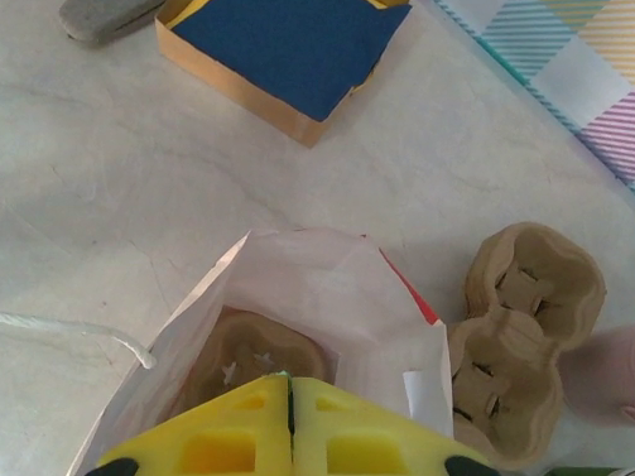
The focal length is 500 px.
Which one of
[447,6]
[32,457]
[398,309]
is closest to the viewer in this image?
[398,309]

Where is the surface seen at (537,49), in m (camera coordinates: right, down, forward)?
(0.268, -0.231, 0.615)

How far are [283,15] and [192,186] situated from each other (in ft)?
0.733

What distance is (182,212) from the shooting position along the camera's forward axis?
49.1cm

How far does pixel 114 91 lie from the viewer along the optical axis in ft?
1.695

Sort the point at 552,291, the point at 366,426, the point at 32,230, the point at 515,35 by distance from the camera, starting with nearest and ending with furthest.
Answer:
the point at 366,426, the point at 32,230, the point at 552,291, the point at 515,35

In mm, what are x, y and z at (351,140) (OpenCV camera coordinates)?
(38, -109, 558)

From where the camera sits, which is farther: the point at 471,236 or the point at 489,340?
the point at 471,236

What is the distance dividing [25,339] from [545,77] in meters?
0.650

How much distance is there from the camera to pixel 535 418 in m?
0.419

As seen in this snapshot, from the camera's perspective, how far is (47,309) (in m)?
0.437

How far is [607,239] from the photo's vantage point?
1.920 ft

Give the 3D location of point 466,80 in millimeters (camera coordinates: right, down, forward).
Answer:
(184, -195, 618)

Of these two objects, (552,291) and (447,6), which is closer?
(552,291)

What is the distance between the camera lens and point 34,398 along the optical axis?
1.355 feet

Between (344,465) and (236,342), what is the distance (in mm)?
381

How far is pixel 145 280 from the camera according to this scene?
18.24 inches

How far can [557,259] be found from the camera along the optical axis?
47.8cm

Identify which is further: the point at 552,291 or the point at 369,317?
the point at 552,291

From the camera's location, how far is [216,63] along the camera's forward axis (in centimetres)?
49.4

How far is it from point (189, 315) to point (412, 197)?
37.2 centimetres

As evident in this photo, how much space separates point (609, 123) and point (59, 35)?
25.44 inches

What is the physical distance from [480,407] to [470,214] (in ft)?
0.679
